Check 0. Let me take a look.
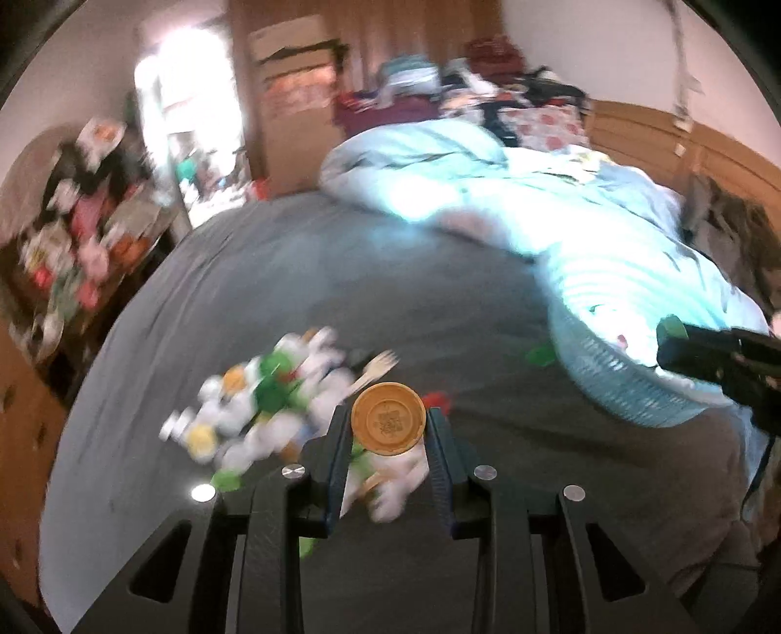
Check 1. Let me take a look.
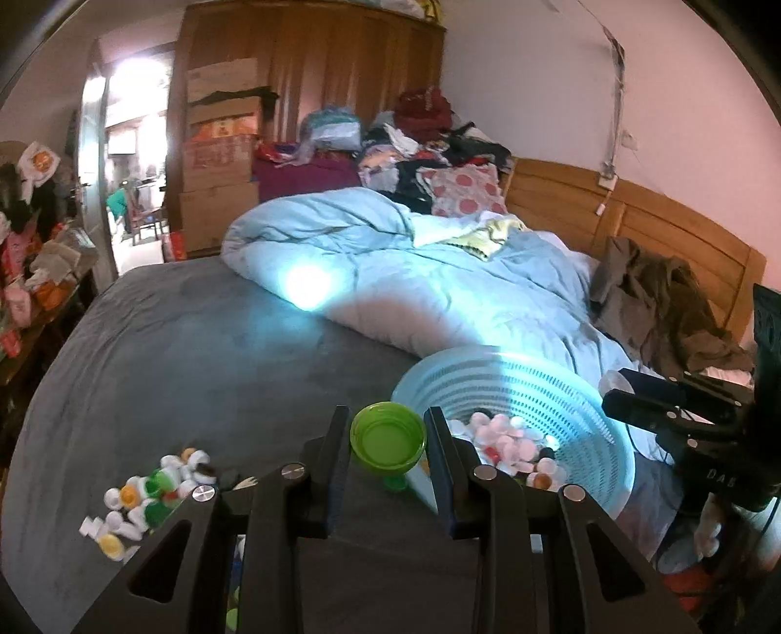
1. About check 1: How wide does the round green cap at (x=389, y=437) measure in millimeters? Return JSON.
{"result_mm": 31}
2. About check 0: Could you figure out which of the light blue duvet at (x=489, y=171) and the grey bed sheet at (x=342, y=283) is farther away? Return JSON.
{"result": "light blue duvet"}
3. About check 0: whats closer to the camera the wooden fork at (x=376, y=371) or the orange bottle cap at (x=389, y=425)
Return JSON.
{"result": "orange bottle cap"}
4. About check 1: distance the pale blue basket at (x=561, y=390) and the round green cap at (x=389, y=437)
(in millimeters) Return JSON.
{"result_mm": 448}
